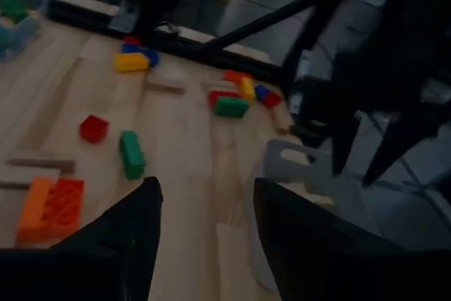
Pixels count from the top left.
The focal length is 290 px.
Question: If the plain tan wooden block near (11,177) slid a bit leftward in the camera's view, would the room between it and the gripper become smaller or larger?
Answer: larger

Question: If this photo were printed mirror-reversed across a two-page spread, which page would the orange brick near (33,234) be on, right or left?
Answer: right

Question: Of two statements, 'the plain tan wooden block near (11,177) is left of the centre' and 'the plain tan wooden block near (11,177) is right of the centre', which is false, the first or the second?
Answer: the second

